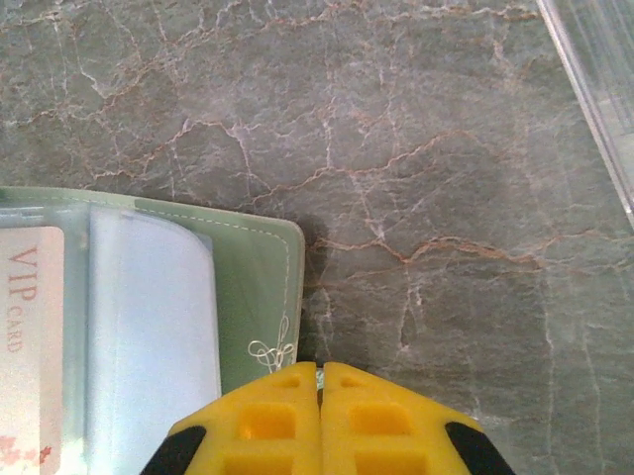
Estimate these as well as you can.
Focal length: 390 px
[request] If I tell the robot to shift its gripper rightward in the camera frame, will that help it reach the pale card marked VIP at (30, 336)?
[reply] No
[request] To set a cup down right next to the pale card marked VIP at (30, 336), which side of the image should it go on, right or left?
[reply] Left
